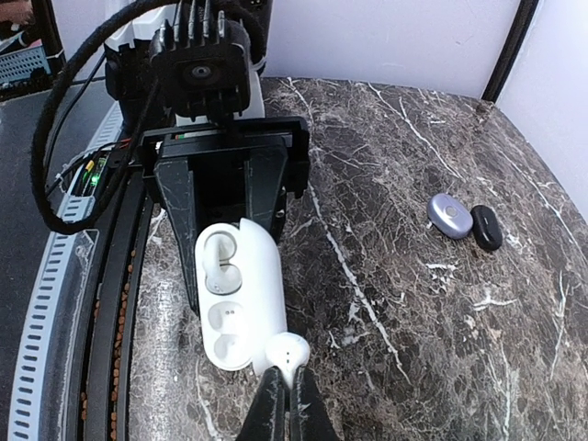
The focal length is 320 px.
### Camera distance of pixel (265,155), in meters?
~0.158 meters

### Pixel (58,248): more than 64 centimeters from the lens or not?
nope

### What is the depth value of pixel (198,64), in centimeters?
~10.2 centimeters

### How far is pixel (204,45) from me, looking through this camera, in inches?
~3.6 inches

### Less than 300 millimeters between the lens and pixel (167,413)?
yep

